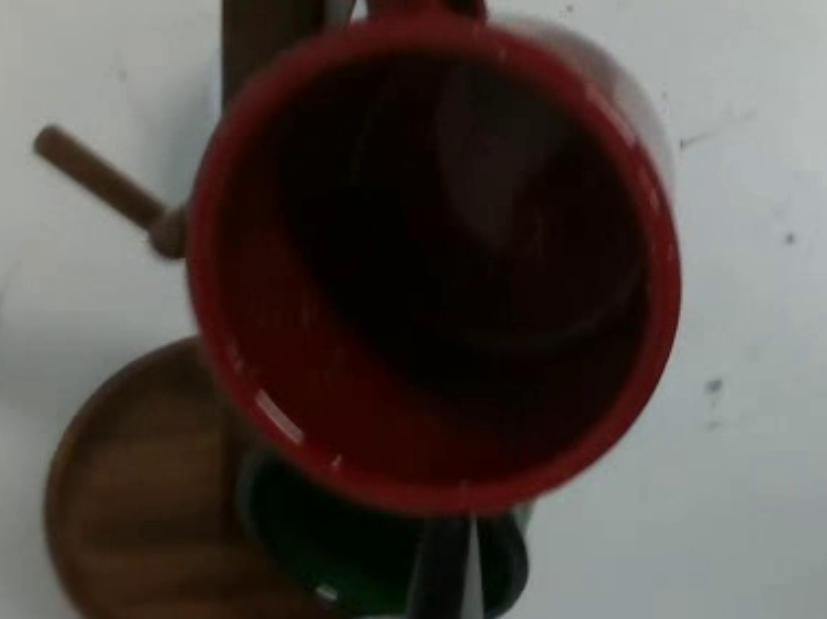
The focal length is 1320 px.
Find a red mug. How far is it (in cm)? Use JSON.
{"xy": [432, 243], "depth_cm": 34.6}
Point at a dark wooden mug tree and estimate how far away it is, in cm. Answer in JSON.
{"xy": [156, 561], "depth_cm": 44.5}
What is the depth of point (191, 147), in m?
0.573
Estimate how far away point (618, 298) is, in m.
0.332
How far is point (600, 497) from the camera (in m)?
0.525
